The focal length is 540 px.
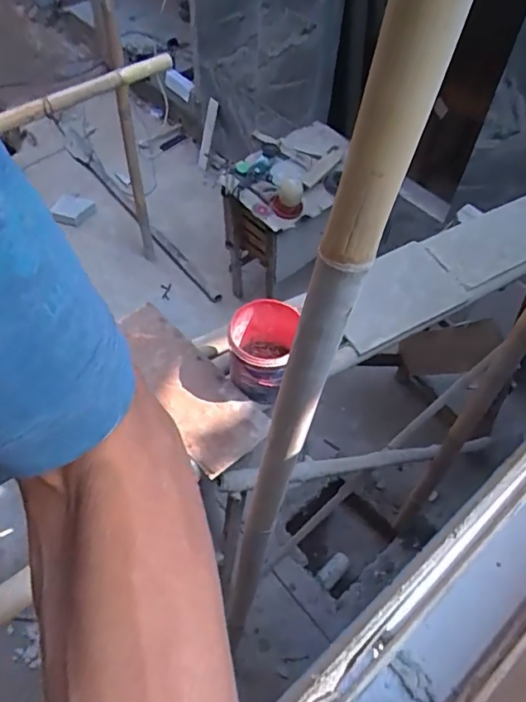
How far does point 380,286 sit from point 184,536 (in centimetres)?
136.5

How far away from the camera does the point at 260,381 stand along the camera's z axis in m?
1.232

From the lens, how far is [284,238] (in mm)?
2612

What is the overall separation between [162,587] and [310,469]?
1363 millimetres

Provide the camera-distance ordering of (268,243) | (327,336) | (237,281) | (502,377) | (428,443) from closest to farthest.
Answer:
(327,336), (502,377), (428,443), (268,243), (237,281)

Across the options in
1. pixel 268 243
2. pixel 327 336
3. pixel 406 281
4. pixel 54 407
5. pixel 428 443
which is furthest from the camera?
pixel 268 243

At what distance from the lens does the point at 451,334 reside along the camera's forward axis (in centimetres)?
223.3

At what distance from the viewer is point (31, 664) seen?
6.644ft

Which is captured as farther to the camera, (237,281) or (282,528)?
(237,281)

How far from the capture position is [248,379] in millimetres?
1246

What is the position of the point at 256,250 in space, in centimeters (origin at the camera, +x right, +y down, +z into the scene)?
(-3.1, -50.7, 272.4)

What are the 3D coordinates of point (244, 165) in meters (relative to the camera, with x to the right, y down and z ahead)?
(-0.084, -0.835, 2.427)

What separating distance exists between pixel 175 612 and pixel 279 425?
2.121ft

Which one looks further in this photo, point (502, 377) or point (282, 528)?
point (282, 528)

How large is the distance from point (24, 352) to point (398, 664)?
339mm

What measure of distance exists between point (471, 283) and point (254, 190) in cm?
114.7

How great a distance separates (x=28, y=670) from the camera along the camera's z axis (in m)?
2.018

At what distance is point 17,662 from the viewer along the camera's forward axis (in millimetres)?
2003

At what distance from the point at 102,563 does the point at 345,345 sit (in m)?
1.274

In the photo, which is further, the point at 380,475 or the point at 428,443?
the point at 380,475

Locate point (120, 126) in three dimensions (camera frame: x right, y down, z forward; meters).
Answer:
(-0.661, -1.041, 2.500)

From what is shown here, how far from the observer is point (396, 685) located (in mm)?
364

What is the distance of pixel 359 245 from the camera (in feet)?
1.776
